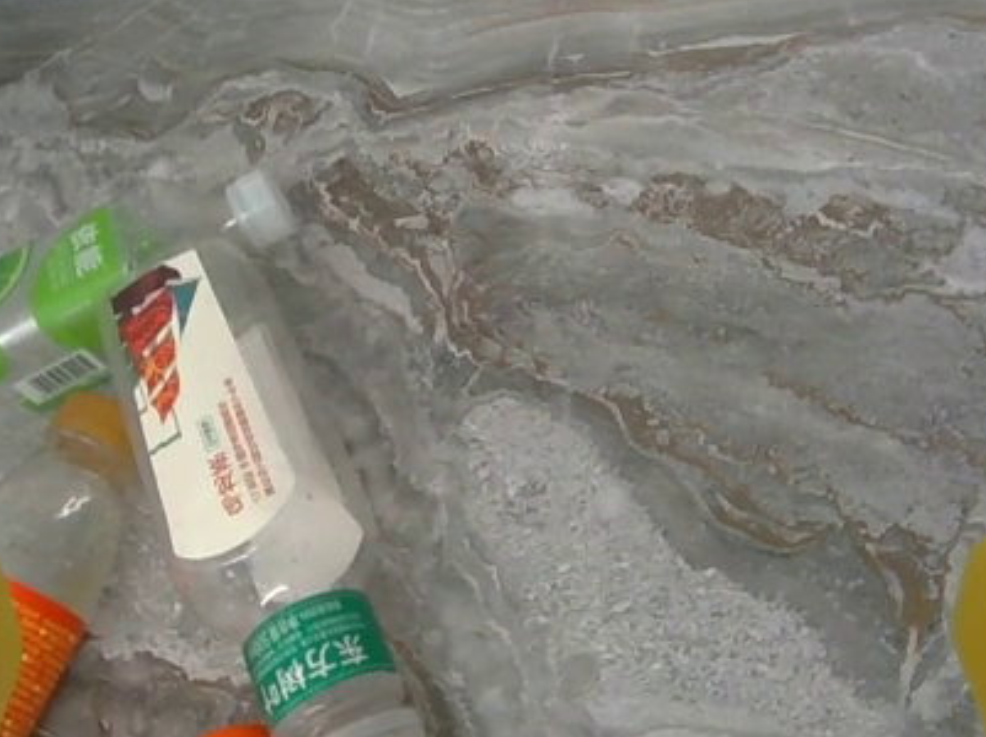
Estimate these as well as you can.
Does the white-and-red bottle seen at (215,426) need to move down or up in the image so that it reaches the small green-labelled bottle seen at (328,684)? -> down
Which way do we move the white-and-red bottle seen at (215,426) to line it up with the gripper, right or left in the photo? -> right
is the small green-labelled bottle seen at (328,684) right of my fingertips? -> no
